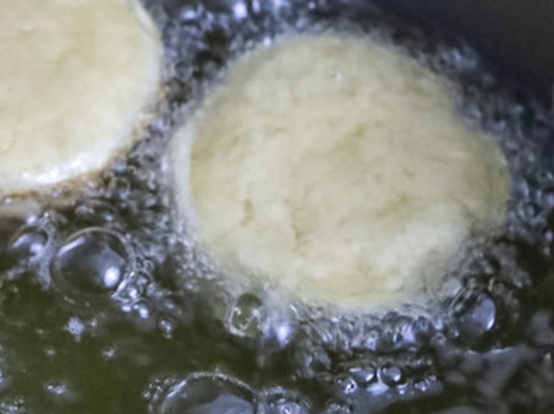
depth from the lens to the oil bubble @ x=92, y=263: 42.2 centimeters
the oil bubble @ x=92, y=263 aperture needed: 1.8 centimeters
